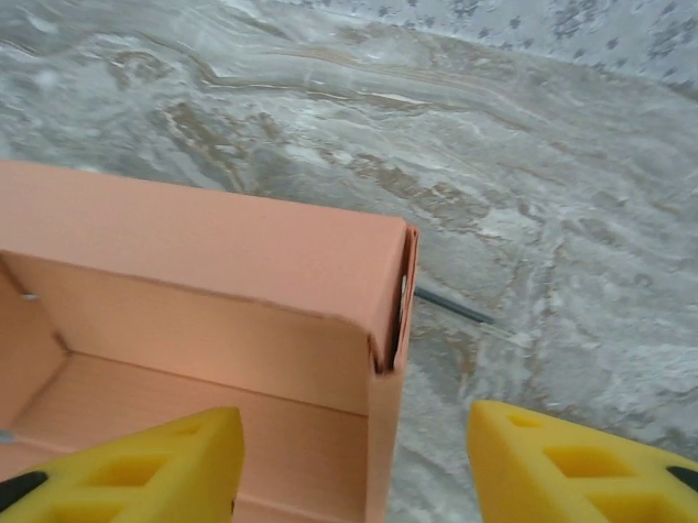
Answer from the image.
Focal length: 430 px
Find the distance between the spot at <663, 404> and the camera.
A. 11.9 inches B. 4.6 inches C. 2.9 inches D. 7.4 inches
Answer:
A
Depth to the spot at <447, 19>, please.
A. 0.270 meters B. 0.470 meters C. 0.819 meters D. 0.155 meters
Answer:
B
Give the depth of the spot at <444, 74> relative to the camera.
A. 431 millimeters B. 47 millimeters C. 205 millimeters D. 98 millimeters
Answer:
A
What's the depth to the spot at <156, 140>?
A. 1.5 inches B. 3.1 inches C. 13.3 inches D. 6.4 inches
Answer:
C
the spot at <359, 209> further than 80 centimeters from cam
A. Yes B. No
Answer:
B
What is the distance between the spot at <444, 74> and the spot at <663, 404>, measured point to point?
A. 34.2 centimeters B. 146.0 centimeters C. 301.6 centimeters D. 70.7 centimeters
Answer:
A
